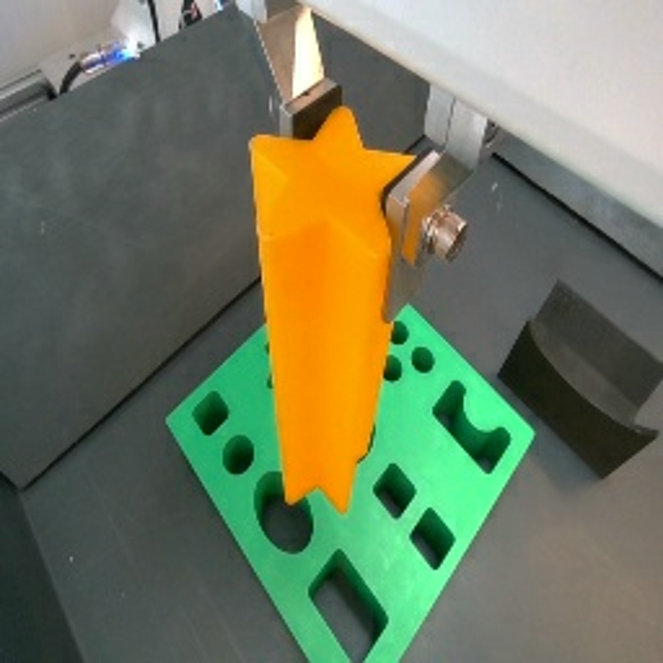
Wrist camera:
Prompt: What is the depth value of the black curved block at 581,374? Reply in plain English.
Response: Around 42.7 cm.

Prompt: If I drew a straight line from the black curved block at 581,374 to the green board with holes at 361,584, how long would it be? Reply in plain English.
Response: About 29.3 cm apart.

